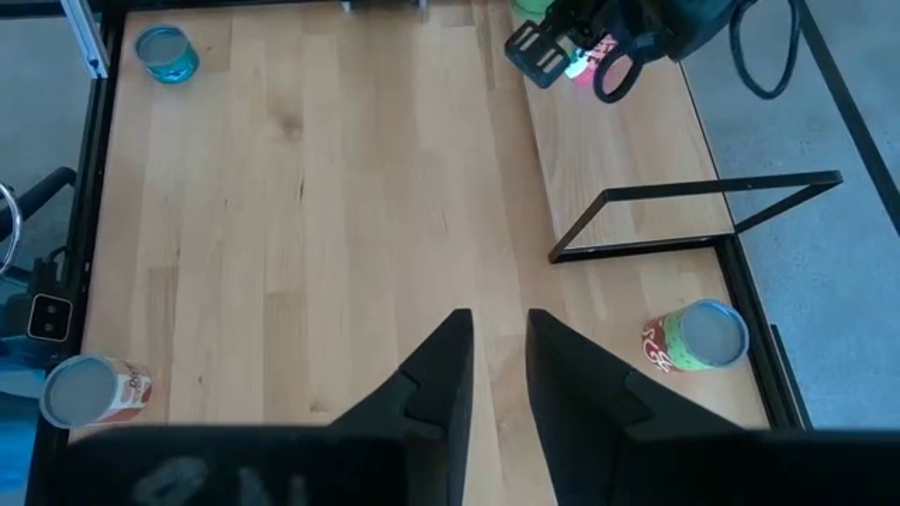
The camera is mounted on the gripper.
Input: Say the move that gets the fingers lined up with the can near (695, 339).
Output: right by 22.0 centimetres, then down by 17.3 centimetres
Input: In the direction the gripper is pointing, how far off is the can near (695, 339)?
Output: 27.2 centimetres
